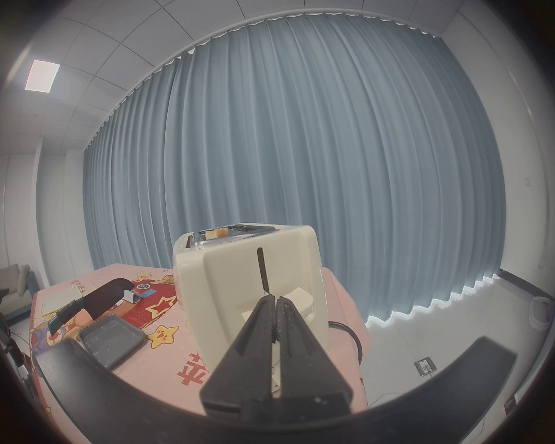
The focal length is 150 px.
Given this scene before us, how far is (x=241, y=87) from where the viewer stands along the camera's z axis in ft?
2.884

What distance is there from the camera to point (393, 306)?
0.854 metres

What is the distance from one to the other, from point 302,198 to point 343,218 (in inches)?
11.02

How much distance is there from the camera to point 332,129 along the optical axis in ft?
2.662

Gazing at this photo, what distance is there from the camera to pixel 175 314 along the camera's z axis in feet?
0.775

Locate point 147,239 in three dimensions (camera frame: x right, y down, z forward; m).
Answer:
(-1.248, 0.170, 1.155)

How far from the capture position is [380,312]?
88.4cm

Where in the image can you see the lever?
[302,300]

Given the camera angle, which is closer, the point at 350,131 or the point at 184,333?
the point at 184,333

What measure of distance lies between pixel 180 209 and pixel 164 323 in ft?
3.437

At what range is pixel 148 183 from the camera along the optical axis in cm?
105.7

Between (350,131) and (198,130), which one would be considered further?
(198,130)

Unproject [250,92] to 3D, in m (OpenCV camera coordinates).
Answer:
(-0.191, -0.906, 0.839)

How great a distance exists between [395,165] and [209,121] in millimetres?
1313

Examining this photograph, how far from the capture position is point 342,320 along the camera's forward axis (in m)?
0.193

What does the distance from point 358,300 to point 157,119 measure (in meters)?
2.270

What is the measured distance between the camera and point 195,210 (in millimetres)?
1025

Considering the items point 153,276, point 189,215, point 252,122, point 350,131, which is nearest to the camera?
point 153,276
